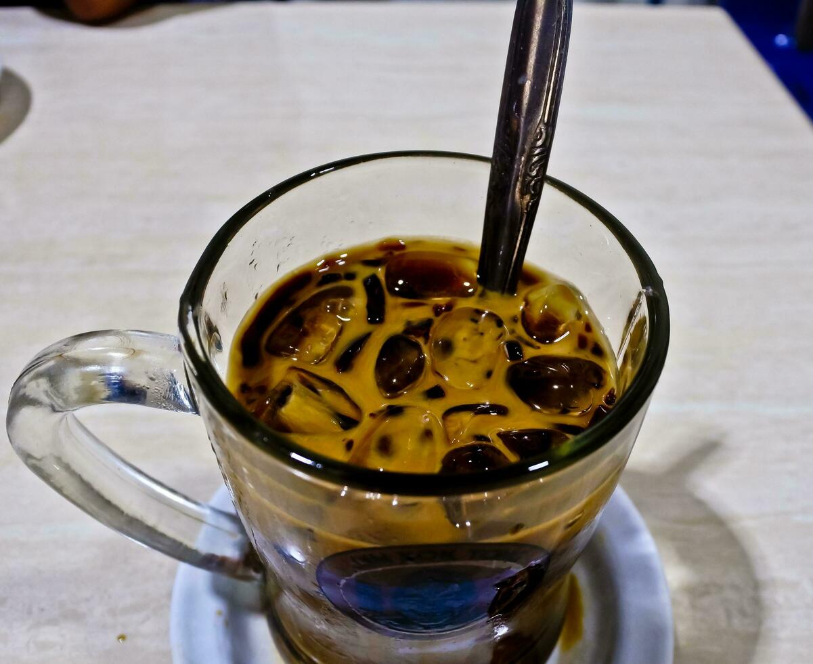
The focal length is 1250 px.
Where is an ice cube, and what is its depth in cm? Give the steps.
Pixel: (308, 405)
Edges: (260, 401), (360, 410)
Apparent size = √((360 - 260)² + (410 - 401)²) = 100 px
Physical size ≈ 1.8 cm
Depth = focal length · physical size / apparent size = 1250 · 1.8 / 100 = 22.5 cm
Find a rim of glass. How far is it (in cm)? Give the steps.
Pixel: (389, 476)
Edges: (182, 346), (658, 370)
Apparent size = √((658 - 182)² + (370 - 346)²) = 477 px
Physical size ≈ 7.8 cm
Depth = focal length · physical size / apparent size = 1250 · 7.8 / 477 = 20.4 cm
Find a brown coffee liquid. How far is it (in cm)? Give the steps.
Pixel: (423, 360)
Edges: (234, 350), (614, 372)
Apparent size = √((614 - 234)² + (372 - 350)²) = 381 px
Physical size ≈ 7.4 cm
Depth = focal length · physical size / apparent size = 1250 · 7.4 / 381 = 24.3 cm
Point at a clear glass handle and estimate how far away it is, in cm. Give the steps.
Pixel: (104, 467)
Edges: (45, 350), (235, 577)
Apparent size = √((235 - 45)² + (577 - 350)²) = 296 px
Physical size ≈ 5.5 cm
Depth = focal length · physical size / apparent size = 1250 · 5.5 / 296 = 23.2 cm
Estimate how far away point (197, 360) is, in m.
0.210
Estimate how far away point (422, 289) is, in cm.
26.1
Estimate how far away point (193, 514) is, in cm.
25.3
